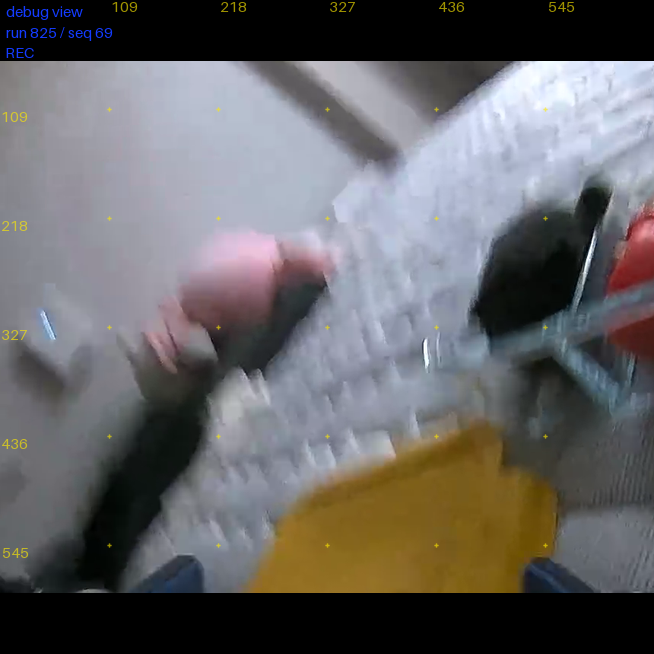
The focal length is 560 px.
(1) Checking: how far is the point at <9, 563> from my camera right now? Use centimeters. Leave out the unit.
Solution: 103.9
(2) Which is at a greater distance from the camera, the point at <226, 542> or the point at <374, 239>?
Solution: point at <374, 239>
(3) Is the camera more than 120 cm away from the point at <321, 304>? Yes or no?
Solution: No
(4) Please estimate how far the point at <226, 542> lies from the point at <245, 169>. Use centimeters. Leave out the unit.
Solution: 130.0
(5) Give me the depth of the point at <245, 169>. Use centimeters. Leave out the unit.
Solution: 159.4
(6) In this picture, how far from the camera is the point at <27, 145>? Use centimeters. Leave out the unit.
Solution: 133.7
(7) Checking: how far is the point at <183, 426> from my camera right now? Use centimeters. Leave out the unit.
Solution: 83.6
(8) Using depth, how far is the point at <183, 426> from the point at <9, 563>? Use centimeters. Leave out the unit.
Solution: 64.1
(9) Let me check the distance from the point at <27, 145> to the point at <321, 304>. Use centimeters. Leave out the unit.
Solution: 102.6
